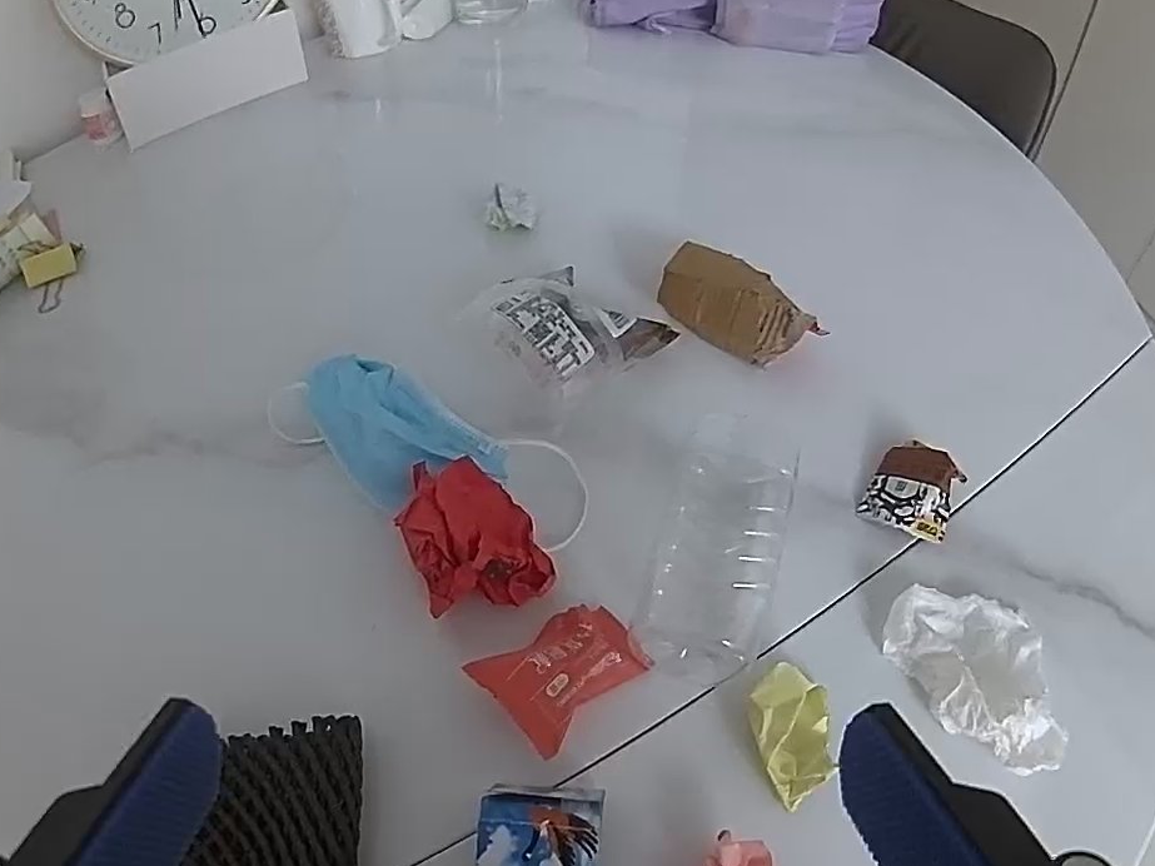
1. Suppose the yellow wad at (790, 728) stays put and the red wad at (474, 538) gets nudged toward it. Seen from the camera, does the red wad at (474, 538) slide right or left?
right
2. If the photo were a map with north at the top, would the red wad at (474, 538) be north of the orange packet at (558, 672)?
yes
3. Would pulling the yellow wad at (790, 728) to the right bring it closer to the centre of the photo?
no
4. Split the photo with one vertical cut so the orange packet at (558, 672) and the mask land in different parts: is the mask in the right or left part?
left
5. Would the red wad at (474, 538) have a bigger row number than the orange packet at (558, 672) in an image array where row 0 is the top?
no
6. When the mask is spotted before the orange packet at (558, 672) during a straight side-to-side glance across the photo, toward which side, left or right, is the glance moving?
right
